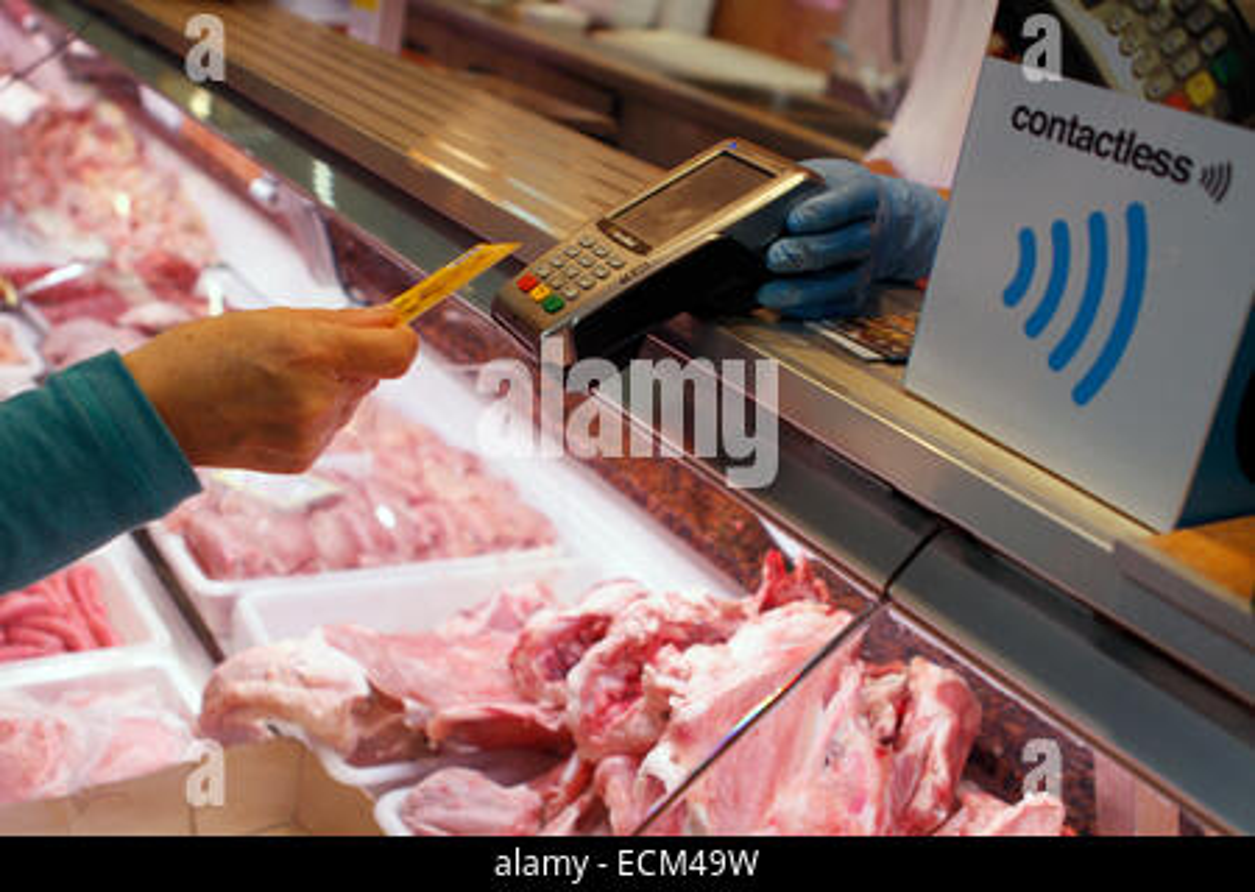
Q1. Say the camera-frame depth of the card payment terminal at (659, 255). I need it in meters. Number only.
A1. 0.945

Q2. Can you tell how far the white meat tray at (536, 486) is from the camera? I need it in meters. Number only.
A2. 1.361

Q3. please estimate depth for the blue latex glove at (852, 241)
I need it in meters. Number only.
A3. 0.967

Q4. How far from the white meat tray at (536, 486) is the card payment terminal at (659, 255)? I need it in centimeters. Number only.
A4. 44.2

